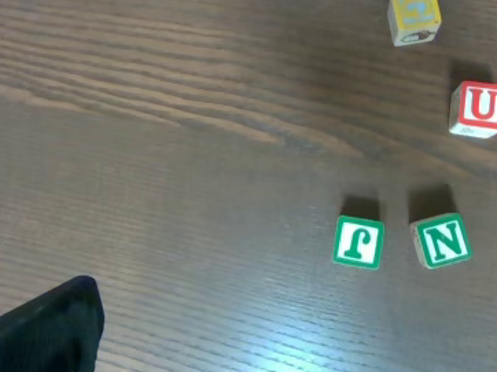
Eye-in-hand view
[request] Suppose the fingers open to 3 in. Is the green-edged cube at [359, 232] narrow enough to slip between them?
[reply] yes
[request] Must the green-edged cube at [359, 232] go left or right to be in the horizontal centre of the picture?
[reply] left
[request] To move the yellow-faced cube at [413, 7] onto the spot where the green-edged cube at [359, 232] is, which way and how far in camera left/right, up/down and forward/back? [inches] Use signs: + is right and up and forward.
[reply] (-1.6, -6.0, -0.9)
